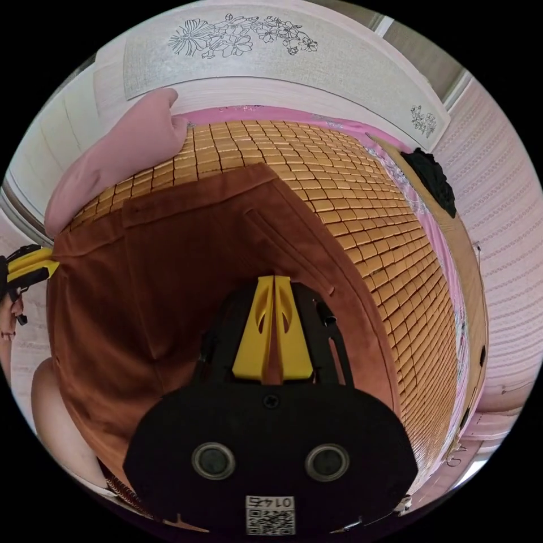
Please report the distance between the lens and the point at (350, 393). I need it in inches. 1.7 inches, roughly.
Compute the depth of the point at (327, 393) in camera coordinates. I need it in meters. Maybe 0.045 meters.
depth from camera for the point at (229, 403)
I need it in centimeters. Its depth is about 4.2 centimeters.
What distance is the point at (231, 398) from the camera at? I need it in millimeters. Approximately 44 millimeters.
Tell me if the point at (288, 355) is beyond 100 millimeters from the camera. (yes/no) No.
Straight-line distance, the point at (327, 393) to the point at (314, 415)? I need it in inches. Best guess: 0.4 inches.
